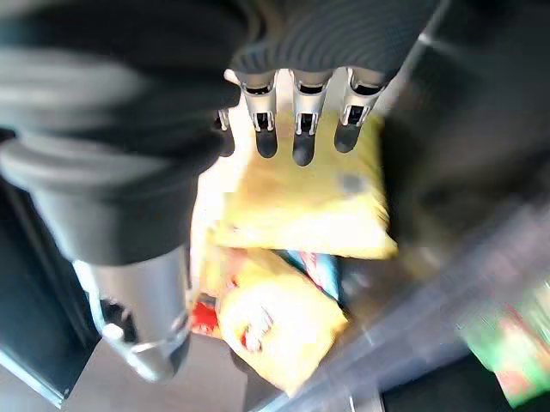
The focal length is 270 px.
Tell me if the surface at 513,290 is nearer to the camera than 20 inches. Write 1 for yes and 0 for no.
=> 1
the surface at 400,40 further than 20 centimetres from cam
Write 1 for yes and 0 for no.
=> 0
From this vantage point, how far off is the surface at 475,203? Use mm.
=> Approximately 213 millimetres.
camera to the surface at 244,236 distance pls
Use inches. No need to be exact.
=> Looks like 13 inches.
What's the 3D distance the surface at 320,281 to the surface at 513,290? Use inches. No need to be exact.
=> Somewhere around 10 inches.
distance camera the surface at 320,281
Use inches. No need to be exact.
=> It's 16 inches away.
